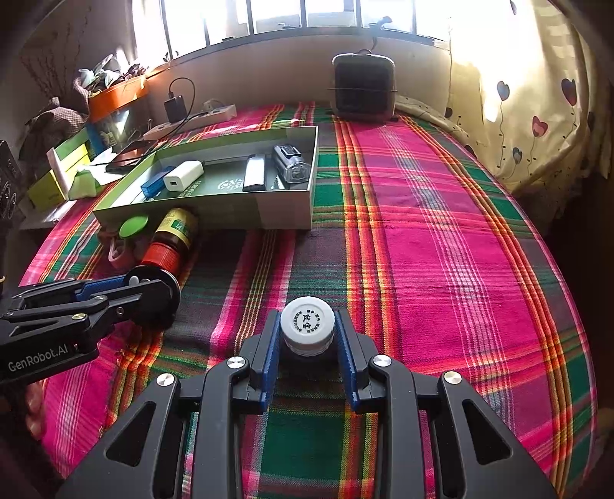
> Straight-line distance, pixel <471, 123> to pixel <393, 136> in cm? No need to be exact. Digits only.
30
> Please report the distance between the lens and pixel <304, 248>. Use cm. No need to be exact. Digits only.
17
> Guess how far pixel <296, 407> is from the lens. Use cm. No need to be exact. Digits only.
10
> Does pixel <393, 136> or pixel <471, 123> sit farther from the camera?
pixel <471, 123>
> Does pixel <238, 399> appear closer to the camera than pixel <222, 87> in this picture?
yes
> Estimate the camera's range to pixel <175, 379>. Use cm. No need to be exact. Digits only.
6
